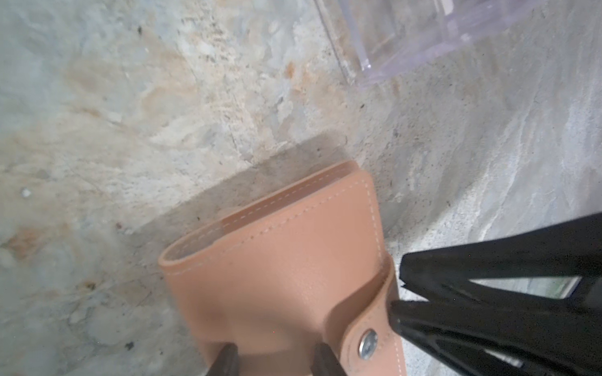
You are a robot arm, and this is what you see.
Of pixel <165, 209> and pixel <439, 215>, which lies nearer to the camera?
pixel <165, 209>
What's the distance to pixel <237, 87> from the camera position? Report lengths in inches. Number only.
3.4
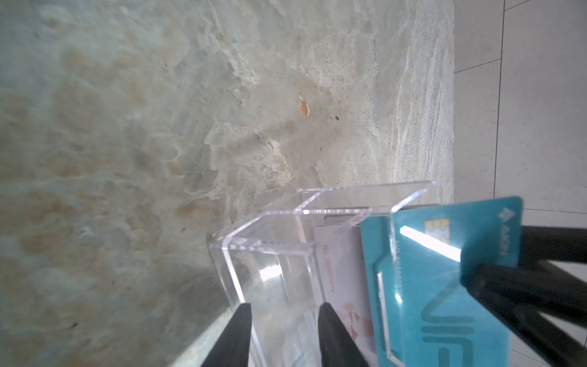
Of pixel <310, 326> and pixel <49, 59>, which lies nearer to the camera?
pixel <49, 59>
What's the distance to pixel <58, 343> from the camera position? Report lengths in inches. Number only.
2.2
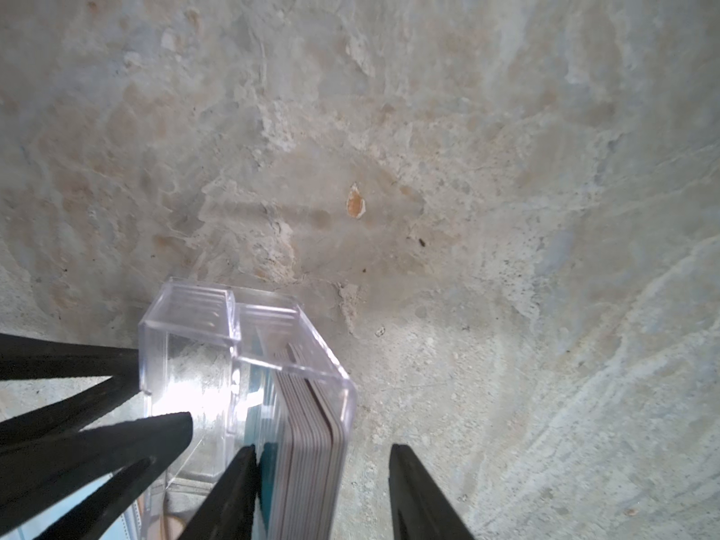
What's the distance to pixel <595, 123> from the camera position? Report lengths in inches. Number only.
5.4
